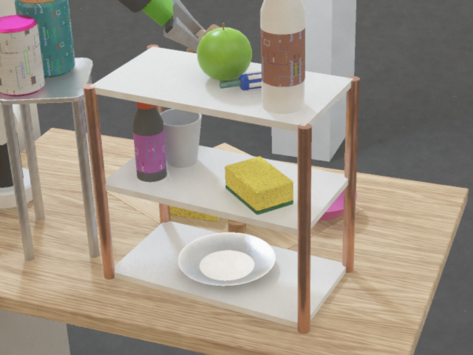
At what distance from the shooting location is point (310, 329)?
147.3cm

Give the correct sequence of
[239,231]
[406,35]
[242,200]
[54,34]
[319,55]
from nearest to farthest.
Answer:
[242,200] < [54,34] < [239,231] < [319,55] < [406,35]

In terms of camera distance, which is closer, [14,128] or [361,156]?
[14,128]

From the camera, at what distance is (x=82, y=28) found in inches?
191.01

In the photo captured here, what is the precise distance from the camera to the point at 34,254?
5.499 ft

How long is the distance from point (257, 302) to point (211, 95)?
1.102 ft

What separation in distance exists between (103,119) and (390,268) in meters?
2.43

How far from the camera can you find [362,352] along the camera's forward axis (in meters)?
1.43

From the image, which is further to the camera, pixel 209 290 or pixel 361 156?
pixel 361 156

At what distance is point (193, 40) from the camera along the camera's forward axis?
1.74m

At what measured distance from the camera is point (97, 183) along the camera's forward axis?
5.015 ft

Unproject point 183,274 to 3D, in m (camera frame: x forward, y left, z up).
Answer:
(1.599, 0.086, -0.158)

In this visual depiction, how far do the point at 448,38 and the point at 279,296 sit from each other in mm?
3292

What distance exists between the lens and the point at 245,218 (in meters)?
1.44

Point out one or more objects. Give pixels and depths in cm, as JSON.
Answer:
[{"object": "cup", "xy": [181, 137], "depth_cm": 154.3}, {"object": "sponge", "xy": [259, 185], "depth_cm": 143.6}]

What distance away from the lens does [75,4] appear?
17.046ft

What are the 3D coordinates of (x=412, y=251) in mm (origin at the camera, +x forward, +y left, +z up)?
(1662, -297, -125)

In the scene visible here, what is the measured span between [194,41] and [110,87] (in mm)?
322
